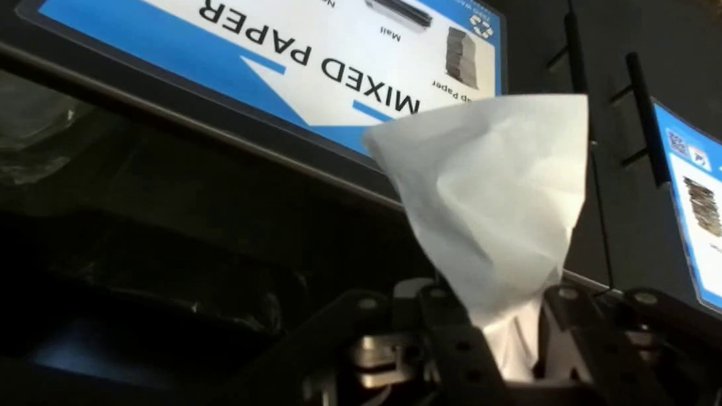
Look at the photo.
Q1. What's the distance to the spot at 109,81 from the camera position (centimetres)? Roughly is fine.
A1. 24

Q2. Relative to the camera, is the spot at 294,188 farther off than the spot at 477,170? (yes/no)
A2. Yes

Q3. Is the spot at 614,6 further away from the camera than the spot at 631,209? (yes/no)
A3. Yes

